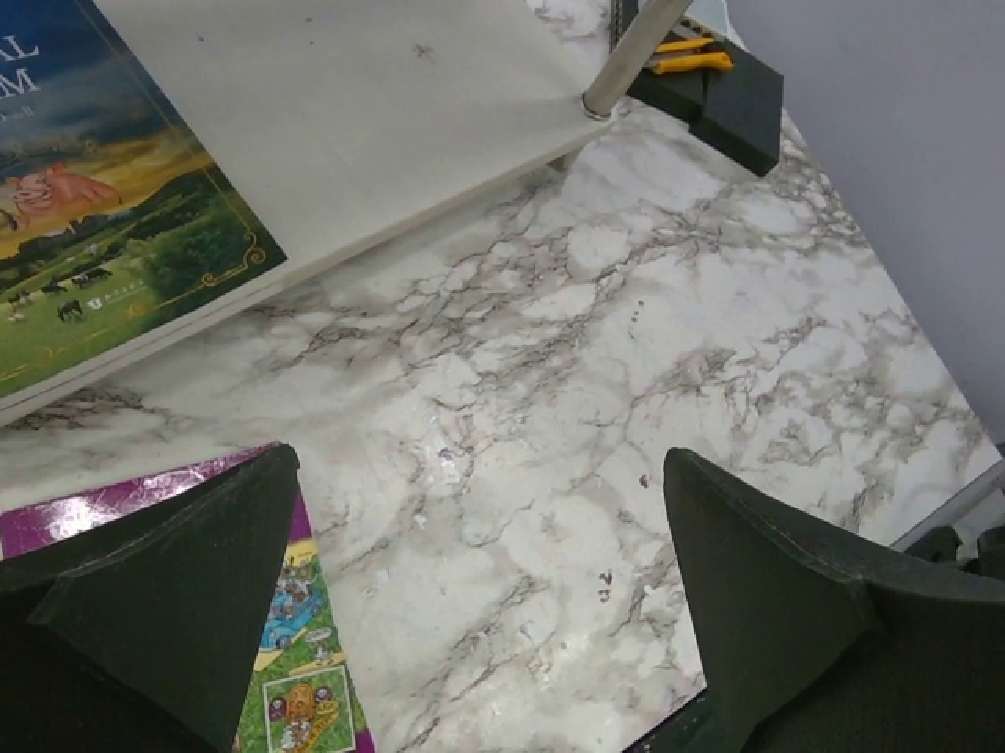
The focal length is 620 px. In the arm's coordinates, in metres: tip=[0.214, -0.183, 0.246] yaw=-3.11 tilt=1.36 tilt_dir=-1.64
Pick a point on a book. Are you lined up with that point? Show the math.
Book: at (302, 705)
Where the gripper would land if lowered straight down: (328, 591)
Offset right in the image: about -0.010 m
Offset up in the image: about -0.056 m
Image right, in the arm's axes = (cos(yaw), sin(yaw)) = (cos(-3.11), sin(-3.11)) = (-1.000, -0.032)
Image up, in the arm's axes = (-sin(yaw), cos(yaw)) = (0.032, -1.000)
Move = offset right * image right + offset up * image up = -0.010 * (-1.000, -0.032) + (-0.056) * (0.032, -1.000) = (0.008, 0.056) m
New position = tip + move = (0.214, -0.183) + (0.008, 0.056) = (0.222, -0.127) m
Length of the move = sqrt(0.008^2 + 0.056^2) = 0.057 m
Lined up (within 0.02 m)? 0.057 >= 0.02, so no
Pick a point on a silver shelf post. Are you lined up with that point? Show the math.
Silver shelf post: at (616, 66)
Where the gripper would land if lowered straight down: (328, 591)
Offset right in the image: about 0.143 m
Offset up in the image: about 0.362 m
Image right, in the arm's axes = (cos(yaw), sin(yaw)) = (cos(-3.11), sin(-3.11)) = (-1.000, -0.032)
Image up, in the arm's axes = (-sin(yaw), cos(yaw)) = (0.032, -1.000)
Move = offset right * image right + offset up * image up = 0.143 * (-1.000, -0.032) + 0.362 * (0.032, -1.000) = (-0.131, -0.367) m
New position = tip + move = (0.214, -0.183) + (-0.131, -0.367) = (0.083, -0.550) m
Length of the move = sqrt((-0.131)^2 + (-0.367)^2) = 0.390 m
Lined up (within 0.02 m)? 0.390 >= 0.02, so no
